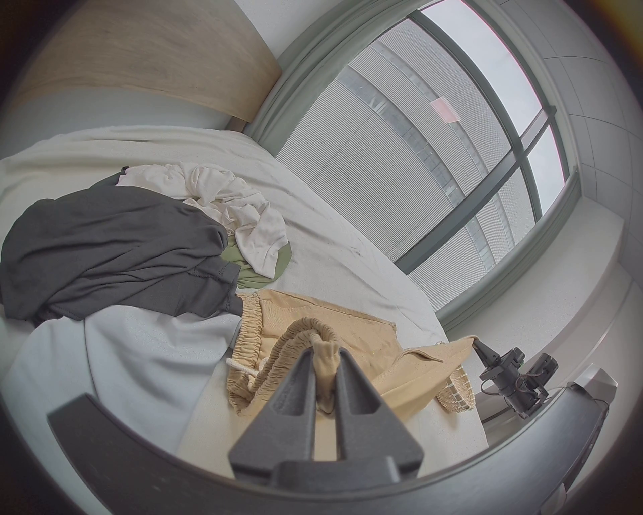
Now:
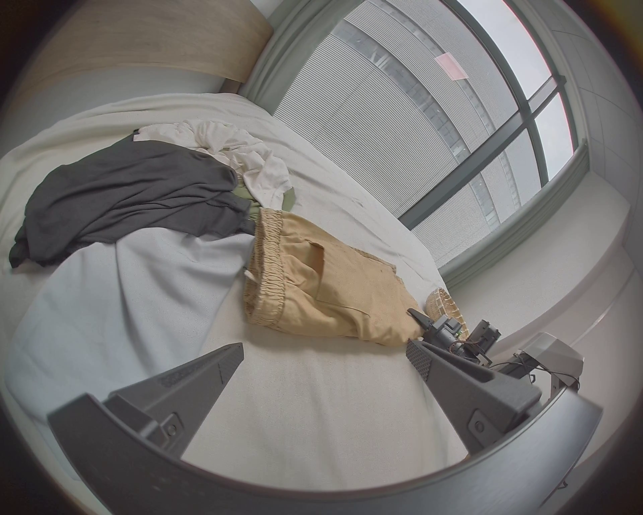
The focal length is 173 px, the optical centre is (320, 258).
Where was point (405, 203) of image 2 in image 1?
[402, 246]
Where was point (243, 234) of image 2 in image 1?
[228, 314]
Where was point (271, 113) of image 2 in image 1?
[274, 154]
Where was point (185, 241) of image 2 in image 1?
[161, 321]
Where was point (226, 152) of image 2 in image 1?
[219, 204]
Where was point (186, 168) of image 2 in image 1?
[167, 227]
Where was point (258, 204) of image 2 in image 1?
[249, 267]
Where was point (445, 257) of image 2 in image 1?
[442, 298]
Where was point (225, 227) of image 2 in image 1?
[207, 306]
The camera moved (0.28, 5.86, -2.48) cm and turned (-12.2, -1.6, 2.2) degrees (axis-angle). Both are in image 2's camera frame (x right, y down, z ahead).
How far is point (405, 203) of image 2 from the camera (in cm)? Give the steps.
In image 1: (402, 246)
Lens distortion: too large to triangulate
Depth ≈ 135.7 cm
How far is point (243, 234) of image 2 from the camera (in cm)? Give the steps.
In image 1: (228, 314)
Lens distortion: too large to triangulate
Depth ≈ 20.5 cm
